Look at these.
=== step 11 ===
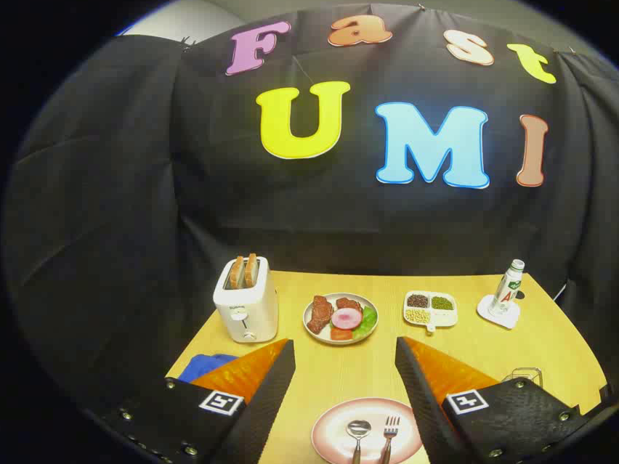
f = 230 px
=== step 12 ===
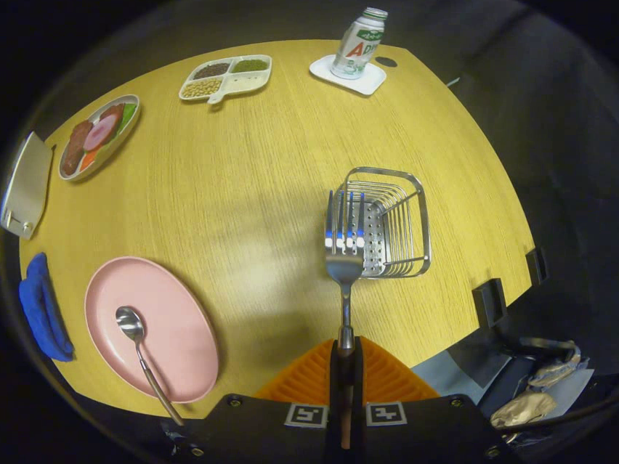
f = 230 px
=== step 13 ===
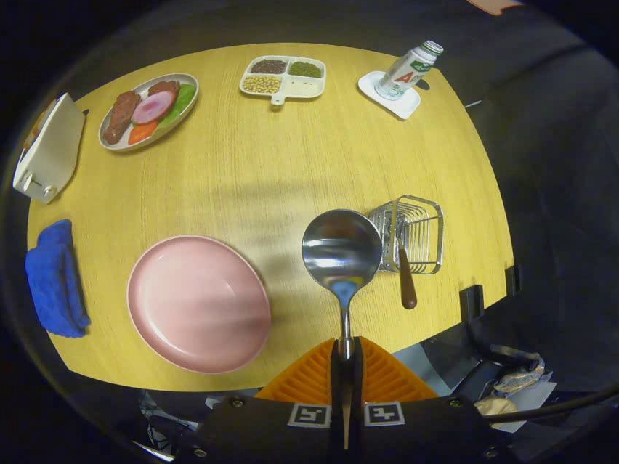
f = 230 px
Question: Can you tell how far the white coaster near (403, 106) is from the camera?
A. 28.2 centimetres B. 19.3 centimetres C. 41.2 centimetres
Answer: C. 41.2 centimetres

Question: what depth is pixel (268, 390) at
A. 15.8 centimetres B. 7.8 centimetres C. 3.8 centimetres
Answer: B. 7.8 centimetres

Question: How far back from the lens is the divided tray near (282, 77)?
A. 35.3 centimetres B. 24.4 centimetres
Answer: A. 35.3 centimetres

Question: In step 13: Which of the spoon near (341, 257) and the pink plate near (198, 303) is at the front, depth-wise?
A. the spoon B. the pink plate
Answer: A. the spoon

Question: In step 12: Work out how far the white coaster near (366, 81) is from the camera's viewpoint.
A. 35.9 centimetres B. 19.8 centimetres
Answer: A. 35.9 centimetres

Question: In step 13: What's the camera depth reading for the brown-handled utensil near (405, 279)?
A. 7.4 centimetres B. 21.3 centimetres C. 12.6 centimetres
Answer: B. 21.3 centimetres

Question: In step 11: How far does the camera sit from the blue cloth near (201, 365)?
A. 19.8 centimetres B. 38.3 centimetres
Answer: B. 38.3 centimetres

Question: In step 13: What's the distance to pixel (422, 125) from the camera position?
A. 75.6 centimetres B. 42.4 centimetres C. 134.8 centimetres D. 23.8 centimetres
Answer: B. 42.4 centimetres

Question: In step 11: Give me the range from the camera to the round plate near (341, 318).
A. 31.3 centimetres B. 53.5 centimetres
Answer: B. 53.5 centimetres

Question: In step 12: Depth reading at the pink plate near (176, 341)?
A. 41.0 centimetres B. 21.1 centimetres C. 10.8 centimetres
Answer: B. 21.1 centimetres

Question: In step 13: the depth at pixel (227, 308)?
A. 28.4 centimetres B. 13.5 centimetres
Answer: A. 28.4 centimetres

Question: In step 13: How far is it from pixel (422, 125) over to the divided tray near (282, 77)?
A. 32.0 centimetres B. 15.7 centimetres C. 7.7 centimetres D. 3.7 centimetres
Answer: A. 32.0 centimetres

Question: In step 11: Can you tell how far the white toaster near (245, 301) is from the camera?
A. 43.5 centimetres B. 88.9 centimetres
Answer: A. 43.5 centimetres

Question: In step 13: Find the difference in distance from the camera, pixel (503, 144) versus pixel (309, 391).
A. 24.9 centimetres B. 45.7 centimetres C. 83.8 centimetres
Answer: B. 45.7 centimetres

